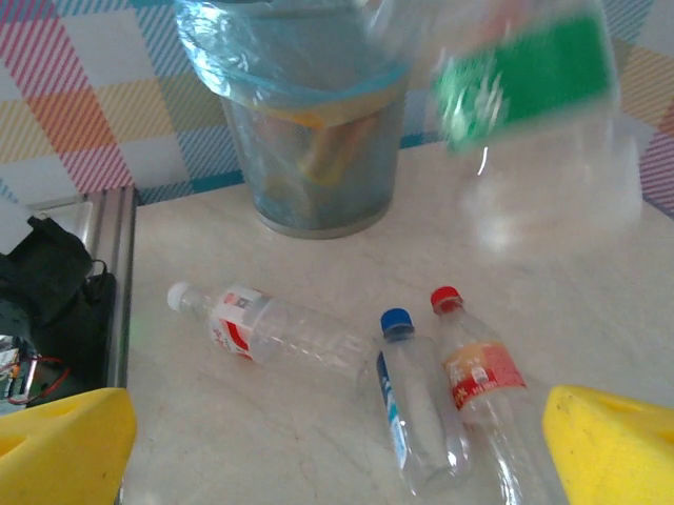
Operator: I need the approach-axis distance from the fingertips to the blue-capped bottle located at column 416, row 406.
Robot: 174mm
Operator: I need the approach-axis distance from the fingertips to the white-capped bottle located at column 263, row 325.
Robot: 251mm
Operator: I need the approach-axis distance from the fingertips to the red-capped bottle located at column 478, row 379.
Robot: 188mm
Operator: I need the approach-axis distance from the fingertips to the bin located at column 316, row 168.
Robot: 402mm
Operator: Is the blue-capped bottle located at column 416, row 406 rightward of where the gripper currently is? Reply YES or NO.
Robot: YES
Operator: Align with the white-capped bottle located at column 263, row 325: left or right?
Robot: left
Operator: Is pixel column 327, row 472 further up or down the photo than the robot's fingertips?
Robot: down
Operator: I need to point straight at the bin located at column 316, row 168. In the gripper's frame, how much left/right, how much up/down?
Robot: 22mm left; 50mm down
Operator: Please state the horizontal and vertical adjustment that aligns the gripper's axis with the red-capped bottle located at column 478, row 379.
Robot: 117mm right; 167mm down
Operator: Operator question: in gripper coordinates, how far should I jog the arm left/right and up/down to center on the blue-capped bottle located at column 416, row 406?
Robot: 65mm right; 183mm down
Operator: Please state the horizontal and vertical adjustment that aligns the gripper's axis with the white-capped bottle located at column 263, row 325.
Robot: 67mm left; 160mm down
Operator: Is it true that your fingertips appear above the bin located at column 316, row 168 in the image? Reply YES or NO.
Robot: NO
